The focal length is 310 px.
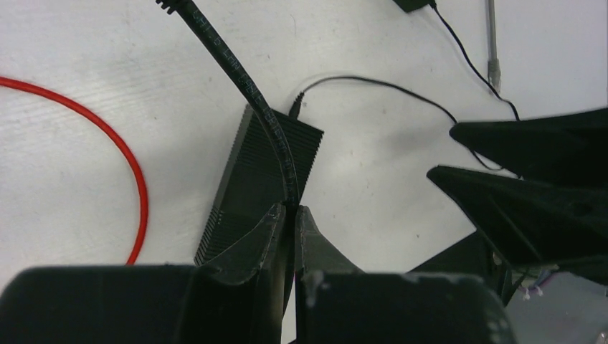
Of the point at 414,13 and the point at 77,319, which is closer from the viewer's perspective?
the point at 77,319

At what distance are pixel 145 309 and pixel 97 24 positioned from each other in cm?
25.1

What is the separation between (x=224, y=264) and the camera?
78mm

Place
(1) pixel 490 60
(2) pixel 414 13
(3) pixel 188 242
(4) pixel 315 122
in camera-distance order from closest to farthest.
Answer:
1. (3) pixel 188 242
2. (4) pixel 315 122
3. (2) pixel 414 13
4. (1) pixel 490 60

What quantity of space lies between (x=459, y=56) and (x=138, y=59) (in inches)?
13.49

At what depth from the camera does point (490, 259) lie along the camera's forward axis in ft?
1.422

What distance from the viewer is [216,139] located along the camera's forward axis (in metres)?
0.256

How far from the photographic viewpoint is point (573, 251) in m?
0.164

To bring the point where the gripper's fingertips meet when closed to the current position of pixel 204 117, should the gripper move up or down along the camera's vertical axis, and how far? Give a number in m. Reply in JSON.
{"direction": "up", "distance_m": 0.064}

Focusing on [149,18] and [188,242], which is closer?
[149,18]

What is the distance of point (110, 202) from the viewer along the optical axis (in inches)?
9.00

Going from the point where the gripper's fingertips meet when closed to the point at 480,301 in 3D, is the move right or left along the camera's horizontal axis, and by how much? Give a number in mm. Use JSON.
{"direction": "right", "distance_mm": 23}

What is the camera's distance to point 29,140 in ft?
0.668

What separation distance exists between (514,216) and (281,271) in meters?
0.153

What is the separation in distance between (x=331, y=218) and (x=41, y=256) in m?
0.235

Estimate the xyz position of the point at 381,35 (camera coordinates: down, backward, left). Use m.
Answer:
(-0.143, -0.314, -0.081)

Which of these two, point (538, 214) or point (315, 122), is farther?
point (315, 122)

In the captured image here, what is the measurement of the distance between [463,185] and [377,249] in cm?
17.4

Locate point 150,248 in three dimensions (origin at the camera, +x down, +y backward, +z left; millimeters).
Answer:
(57, -244, 120)

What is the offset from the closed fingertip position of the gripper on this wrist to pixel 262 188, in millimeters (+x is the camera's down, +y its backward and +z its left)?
(-7, -101, 27)

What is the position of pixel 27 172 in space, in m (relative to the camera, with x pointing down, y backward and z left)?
(-0.002, -0.205, 0.184)

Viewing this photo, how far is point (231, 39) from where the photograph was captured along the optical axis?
25.2 centimetres

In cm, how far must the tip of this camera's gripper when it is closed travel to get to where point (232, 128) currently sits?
13.6

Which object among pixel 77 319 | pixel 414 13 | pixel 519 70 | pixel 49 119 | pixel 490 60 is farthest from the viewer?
pixel 519 70

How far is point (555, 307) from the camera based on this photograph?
53.8 cm

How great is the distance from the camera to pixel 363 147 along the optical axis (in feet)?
1.053
